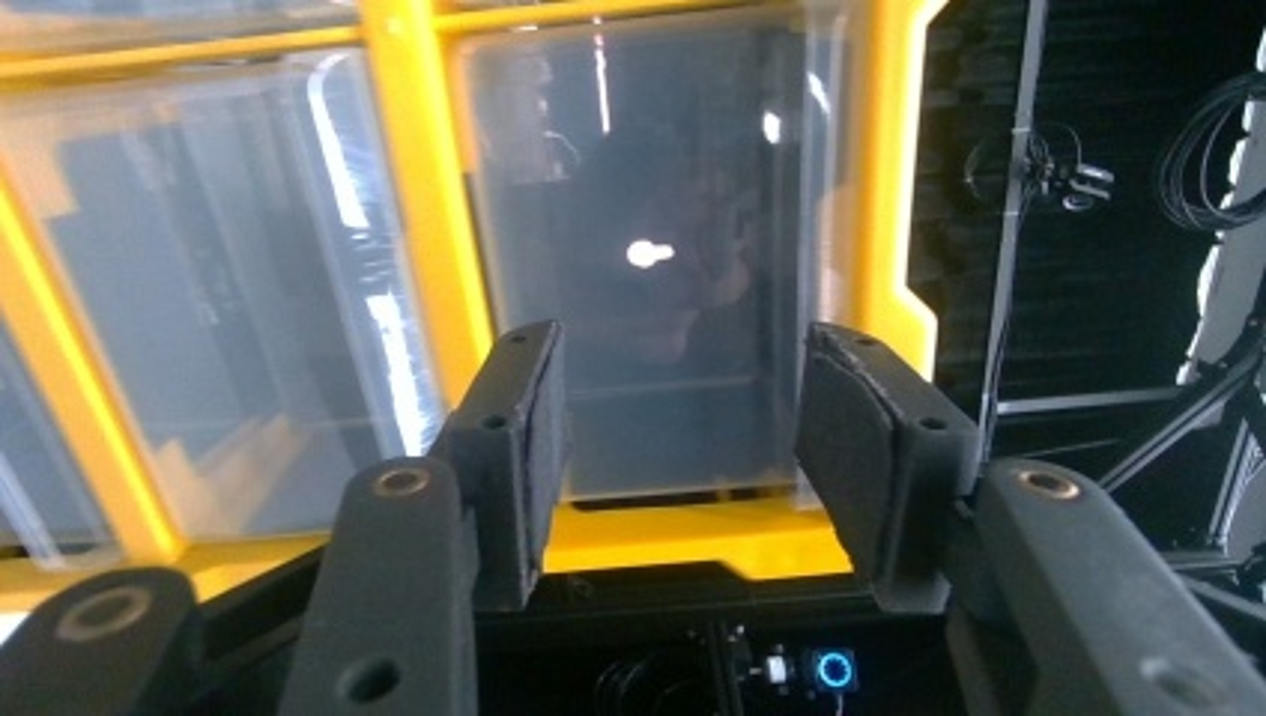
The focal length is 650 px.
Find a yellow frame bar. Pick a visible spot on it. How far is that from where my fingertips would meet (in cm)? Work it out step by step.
Where the fingertips would meet: pixel (682, 407), depth ~ 11.2 cm
Yellow frame bar: pixel (416, 225), depth ~ 13.6 cm
Ahead = object depth - fingertip depth = 13.6 - 11.2 = 2.4 cm
Right of the fingertips ~ -5.4 cm
Down from the fingertips ~ -3.7 cm
Distance = sqrt(ahead**2 + right**2 + down**2) = sqrt(2.4**2 + (-5.4)**2 + (-3.7)**2) = 7.0 cm
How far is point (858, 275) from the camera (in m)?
0.140
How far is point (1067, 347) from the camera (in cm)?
201.5
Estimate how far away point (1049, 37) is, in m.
1.705
